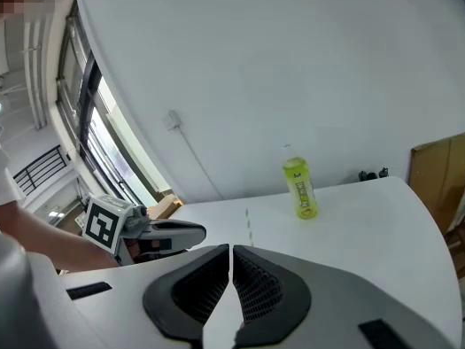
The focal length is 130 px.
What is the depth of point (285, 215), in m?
0.405
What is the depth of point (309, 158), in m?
0.503
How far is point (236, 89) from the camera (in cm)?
45.8
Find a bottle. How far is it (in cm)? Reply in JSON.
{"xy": [296, 167], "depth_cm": 28.7}
